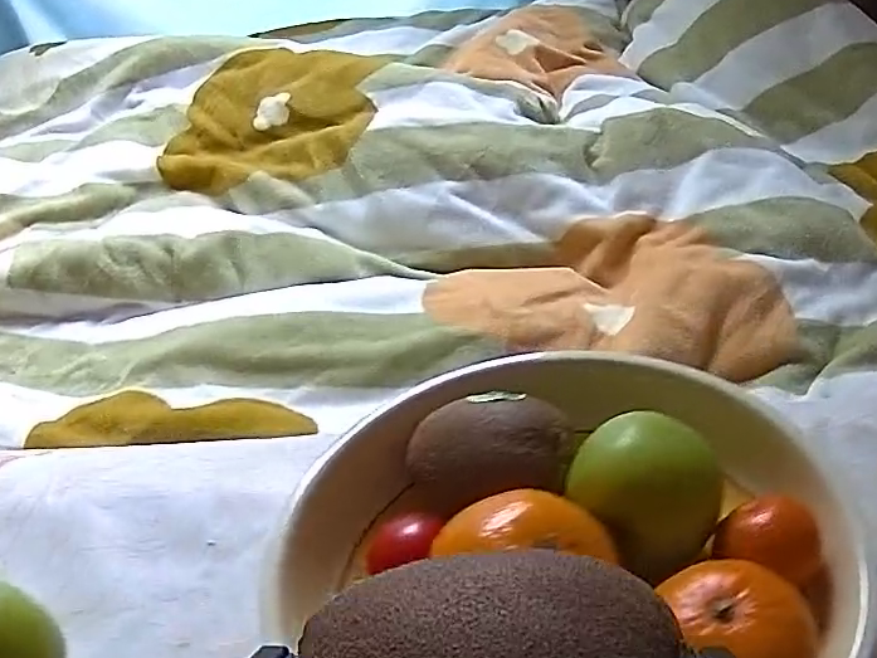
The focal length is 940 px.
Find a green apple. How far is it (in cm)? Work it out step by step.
Location: (644, 472)
Edges: (600, 426), (703, 545)
Apparent span = sqrt((703 - 600)^2 + (545 - 426)^2) = 157 px
Actual span: about 5.2 cm
Distance = focal length * actual span / apparent span = 940 * 5.2 / 157 = 31.1 cm
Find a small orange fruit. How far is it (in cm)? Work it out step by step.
Location: (525, 517)
Edges: (446, 522), (604, 527)
Apparent span = sqrt((604 - 446)^2 + (527 - 522)^2) = 158 px
Actual span: about 4.8 cm
Distance = focal length * actual span / apparent span = 940 * 4.8 / 158 = 28.6 cm
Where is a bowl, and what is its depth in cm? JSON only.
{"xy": [357, 478], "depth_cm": 34.5}
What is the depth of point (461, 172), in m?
0.818
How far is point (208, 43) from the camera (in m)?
1.046
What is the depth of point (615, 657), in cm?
12.3
